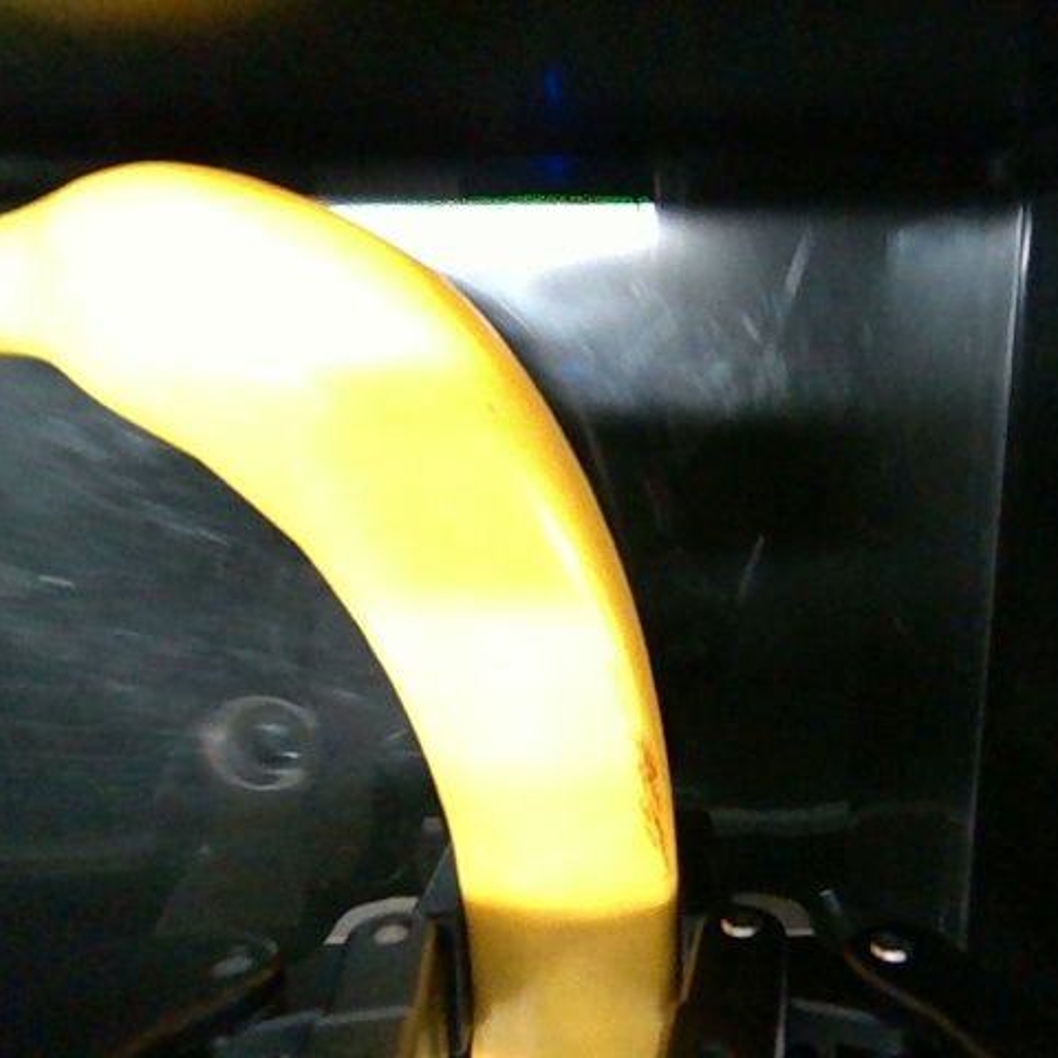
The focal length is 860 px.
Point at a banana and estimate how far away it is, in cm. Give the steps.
Pixel: (459, 596)
Opposite edges: (82, 180), (675, 936)
Apparent span = √((675 − 82)² + (936 − 180)²) = 961 px
True span ≈ 11.5 cm
Depth = focal length × true span ÷ apparent span = 860 × 11.5 ÷ 961 = 10.3 cm
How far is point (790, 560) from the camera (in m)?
0.17
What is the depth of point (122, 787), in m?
0.17
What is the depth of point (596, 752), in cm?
10.5
